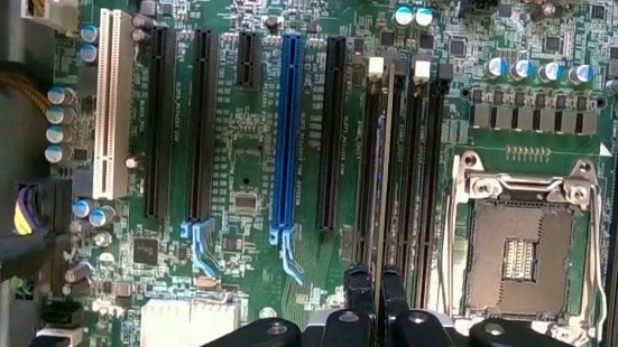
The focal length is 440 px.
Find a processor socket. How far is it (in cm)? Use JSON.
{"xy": [526, 244], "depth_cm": 21.7}
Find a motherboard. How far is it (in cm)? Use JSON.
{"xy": [239, 144], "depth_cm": 21.6}
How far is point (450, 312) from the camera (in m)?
0.214
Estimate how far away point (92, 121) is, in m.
0.214
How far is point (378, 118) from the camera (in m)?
0.212
